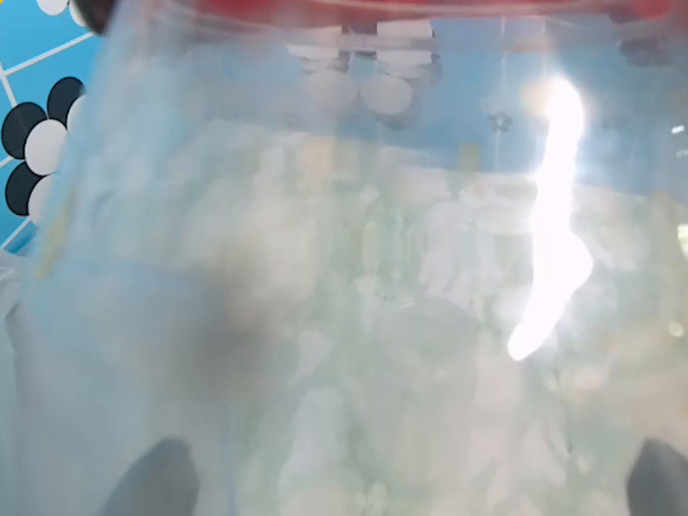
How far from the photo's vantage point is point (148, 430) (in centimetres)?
19.6

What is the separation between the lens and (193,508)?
0.520 ft

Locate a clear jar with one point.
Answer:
(396, 280)

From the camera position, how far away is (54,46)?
63.6 centimetres

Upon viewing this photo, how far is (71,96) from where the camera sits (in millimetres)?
682

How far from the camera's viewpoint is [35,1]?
0.596m

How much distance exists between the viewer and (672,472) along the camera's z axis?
18.6 cm
